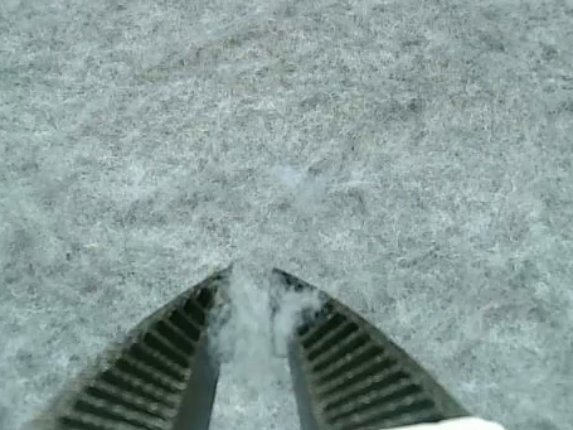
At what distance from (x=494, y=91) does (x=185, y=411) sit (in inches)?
6.26

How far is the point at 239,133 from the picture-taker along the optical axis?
18.7 cm

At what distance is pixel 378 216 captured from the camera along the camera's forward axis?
0.182 meters

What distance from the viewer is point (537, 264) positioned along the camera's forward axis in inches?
7.16

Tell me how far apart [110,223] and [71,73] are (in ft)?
0.182

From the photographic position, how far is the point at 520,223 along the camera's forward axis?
186mm

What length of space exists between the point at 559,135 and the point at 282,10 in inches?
4.18

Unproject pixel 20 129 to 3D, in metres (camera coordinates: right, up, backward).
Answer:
(-0.085, 0.027, -0.179)

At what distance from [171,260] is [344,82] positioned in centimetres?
8.5

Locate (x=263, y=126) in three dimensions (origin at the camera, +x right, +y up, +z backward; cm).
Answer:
(-0.8, 2.9, -18.9)

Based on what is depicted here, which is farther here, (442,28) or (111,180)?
(442,28)

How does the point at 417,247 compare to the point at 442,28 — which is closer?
the point at 417,247

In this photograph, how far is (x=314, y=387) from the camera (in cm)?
9.8

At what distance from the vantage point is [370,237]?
0.179m

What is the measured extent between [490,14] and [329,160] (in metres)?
0.089

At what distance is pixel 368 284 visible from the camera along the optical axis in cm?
17.4

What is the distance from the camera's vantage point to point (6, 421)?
5.95 inches

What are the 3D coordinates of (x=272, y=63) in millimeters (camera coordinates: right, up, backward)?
(-5, 53, -197)

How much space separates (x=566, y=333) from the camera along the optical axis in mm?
175

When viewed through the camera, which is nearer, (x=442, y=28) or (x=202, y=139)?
(x=202, y=139)

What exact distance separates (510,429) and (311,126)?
0.108 m
